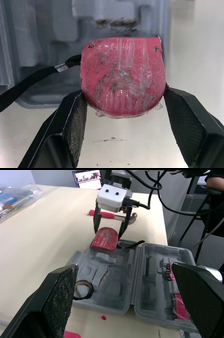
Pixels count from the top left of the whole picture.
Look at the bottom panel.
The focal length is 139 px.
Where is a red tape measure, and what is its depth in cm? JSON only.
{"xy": [105, 239], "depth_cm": 32.4}
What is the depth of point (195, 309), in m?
0.076
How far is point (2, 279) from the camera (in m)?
0.278
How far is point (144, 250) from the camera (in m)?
0.344
